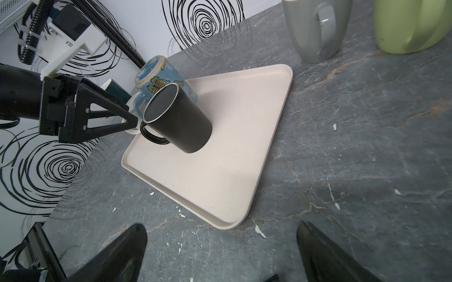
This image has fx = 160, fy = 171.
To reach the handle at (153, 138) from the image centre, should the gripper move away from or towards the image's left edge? towards
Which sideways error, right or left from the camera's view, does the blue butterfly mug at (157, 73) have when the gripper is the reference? left
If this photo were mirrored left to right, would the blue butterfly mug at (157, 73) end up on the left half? no
